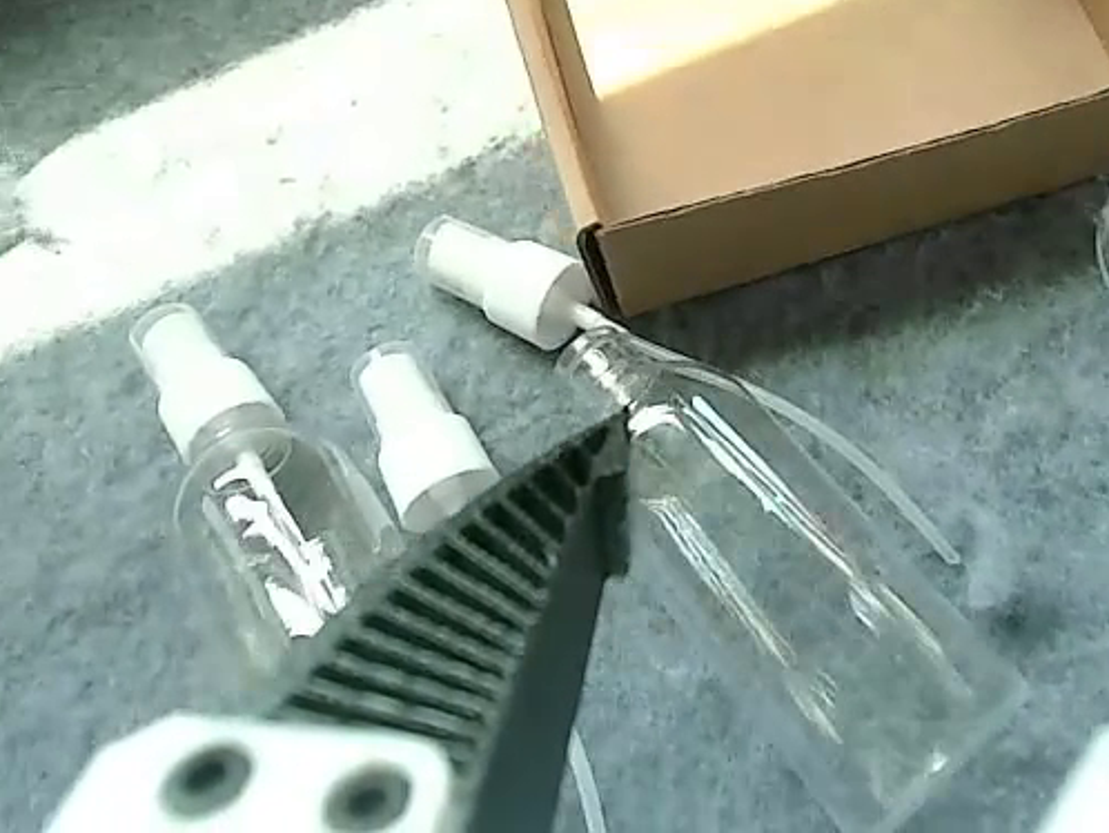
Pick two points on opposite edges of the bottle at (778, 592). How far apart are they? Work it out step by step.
Actual span ~ 12.1 cm
Opposite edges: (559, 361), (948, 771)
Apparent span = sqrt((948 - 559)**2 + (771 - 361)**2) = 565 px
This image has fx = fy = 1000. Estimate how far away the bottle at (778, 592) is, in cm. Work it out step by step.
Distance from the camera = focal length * actual span / apparent span = 1000 * 12.1 / 565 = 21.4 cm
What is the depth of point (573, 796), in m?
0.201
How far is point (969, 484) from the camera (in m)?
0.219
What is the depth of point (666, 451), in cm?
23.0
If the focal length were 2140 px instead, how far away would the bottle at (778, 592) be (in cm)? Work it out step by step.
Distance from the camera = focal length * actual span / apparent span = 2140 * 12.1 / 565 = 45.8 cm
